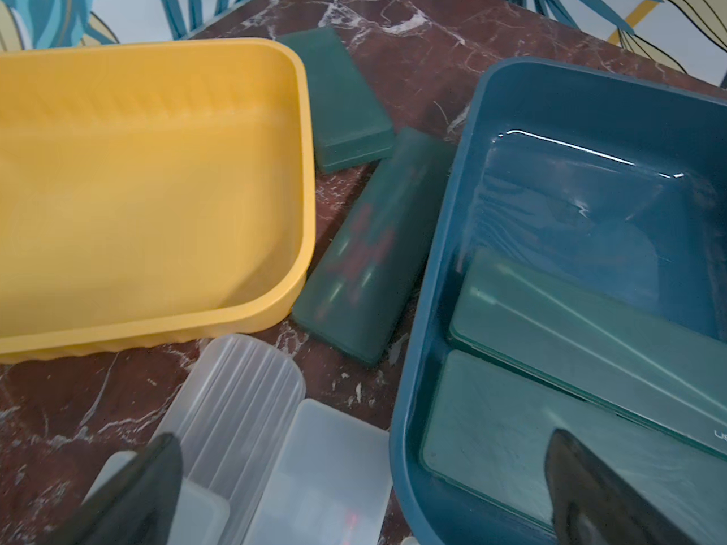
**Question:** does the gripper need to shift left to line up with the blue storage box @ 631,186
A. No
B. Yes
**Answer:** A.

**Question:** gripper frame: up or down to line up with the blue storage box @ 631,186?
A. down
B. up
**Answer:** A.

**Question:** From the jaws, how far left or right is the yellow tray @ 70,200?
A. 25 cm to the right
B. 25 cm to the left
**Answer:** B.

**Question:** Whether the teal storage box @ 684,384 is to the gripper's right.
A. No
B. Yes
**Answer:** B.

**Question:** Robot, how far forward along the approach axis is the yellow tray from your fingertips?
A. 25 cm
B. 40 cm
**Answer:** A.

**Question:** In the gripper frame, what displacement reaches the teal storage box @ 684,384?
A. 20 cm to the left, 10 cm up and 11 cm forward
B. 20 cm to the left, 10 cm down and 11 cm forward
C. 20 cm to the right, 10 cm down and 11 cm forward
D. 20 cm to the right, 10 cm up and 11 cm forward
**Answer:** C.

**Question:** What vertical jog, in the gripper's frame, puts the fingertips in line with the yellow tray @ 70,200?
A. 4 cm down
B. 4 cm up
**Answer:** A.

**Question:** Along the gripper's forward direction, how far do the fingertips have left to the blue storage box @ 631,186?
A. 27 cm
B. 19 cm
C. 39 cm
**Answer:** A.

